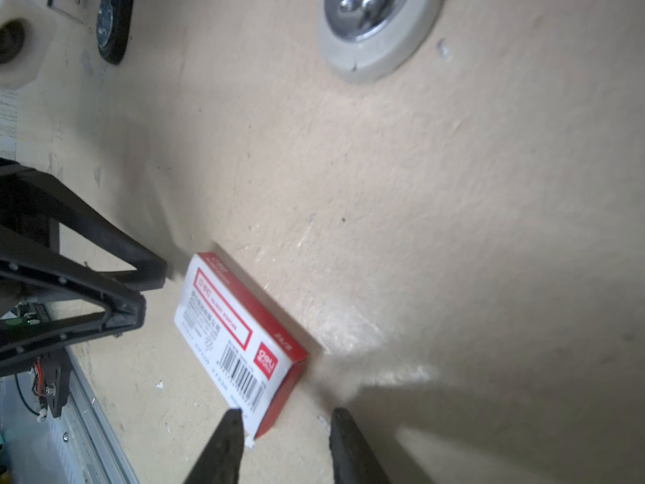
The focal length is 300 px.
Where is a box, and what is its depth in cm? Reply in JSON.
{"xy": [251, 358], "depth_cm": 11.6}
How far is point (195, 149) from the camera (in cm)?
15.2
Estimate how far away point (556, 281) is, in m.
0.066
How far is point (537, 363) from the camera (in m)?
0.069
